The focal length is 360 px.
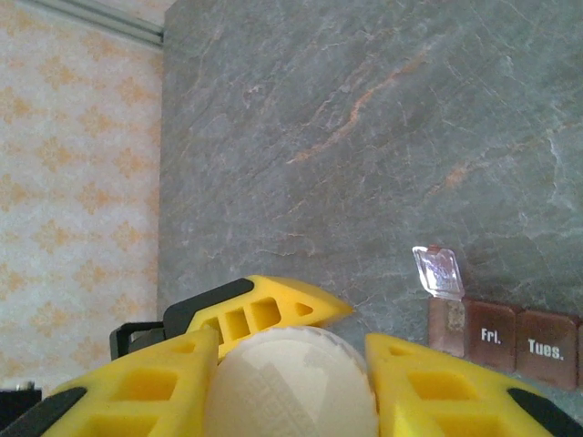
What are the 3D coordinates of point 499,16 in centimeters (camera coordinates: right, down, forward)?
(13.8, -13.4, 23.8)

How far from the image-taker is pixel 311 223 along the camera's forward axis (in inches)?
14.37

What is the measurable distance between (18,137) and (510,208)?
2.292 ft

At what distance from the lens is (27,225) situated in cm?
58.6

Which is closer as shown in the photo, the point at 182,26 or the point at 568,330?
the point at 568,330

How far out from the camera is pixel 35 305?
1.945ft

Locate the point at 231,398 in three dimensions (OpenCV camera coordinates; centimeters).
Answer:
(-1.4, 4.1, 8.0)

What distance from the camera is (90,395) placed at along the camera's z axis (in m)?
0.061

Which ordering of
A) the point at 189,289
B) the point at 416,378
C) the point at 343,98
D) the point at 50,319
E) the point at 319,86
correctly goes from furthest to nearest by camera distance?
1. the point at 50,319
2. the point at 189,289
3. the point at 319,86
4. the point at 343,98
5. the point at 416,378

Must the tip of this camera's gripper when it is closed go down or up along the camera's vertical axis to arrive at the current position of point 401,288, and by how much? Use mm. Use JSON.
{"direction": "down", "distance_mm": 24}

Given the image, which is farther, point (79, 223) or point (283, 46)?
point (79, 223)

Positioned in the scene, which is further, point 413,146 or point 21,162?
point 21,162

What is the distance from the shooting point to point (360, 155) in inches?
12.65

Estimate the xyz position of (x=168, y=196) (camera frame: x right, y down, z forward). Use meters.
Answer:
(-0.221, -0.034, 0.623)

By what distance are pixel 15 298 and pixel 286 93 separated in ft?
1.811

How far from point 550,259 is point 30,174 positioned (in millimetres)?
711

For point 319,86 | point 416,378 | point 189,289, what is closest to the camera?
point 416,378

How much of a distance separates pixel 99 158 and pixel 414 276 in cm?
61.3

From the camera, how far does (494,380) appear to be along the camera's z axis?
66mm

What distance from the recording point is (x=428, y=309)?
10.71 inches

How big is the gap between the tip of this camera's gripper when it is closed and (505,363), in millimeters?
180

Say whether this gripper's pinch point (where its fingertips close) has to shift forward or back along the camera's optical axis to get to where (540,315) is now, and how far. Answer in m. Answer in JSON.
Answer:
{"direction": "forward", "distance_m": 0.106}

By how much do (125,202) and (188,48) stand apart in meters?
0.313

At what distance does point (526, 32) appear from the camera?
22.6 cm

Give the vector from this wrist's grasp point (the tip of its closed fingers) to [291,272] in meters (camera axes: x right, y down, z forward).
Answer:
(-0.004, 0.027, 0.293)

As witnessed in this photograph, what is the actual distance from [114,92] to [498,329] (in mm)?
725

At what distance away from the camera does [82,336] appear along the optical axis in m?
0.642
